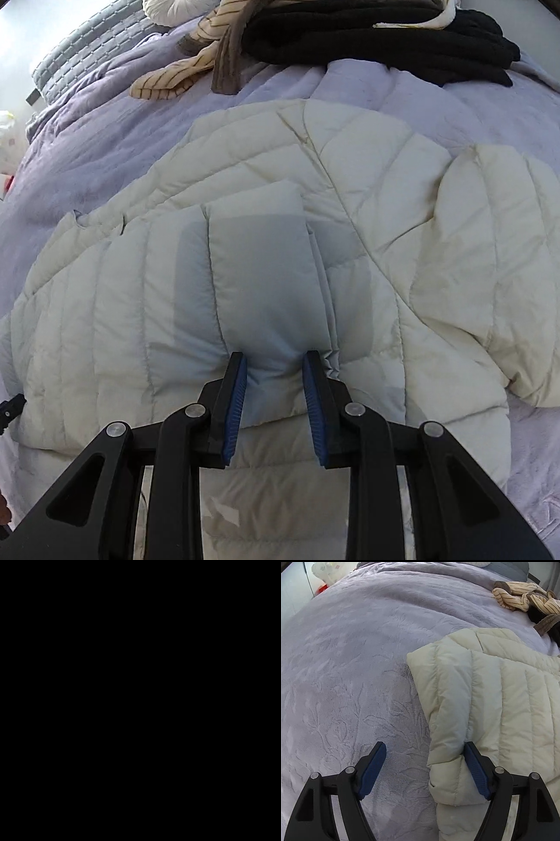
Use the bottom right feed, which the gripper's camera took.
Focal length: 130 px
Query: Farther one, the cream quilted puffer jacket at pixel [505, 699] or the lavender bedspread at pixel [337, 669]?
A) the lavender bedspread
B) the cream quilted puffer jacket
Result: A
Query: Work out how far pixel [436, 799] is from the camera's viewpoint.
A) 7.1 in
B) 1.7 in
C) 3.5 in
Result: C
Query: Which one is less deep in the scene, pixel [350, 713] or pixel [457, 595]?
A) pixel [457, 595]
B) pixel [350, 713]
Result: B
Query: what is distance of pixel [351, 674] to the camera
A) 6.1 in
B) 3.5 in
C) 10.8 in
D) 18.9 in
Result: A
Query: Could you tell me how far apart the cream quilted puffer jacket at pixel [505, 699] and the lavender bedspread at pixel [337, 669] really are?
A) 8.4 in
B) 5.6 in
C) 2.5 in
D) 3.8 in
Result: A
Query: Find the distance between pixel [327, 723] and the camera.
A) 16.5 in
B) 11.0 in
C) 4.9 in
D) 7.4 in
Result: C
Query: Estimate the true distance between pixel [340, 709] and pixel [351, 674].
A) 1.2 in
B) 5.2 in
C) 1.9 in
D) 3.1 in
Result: C
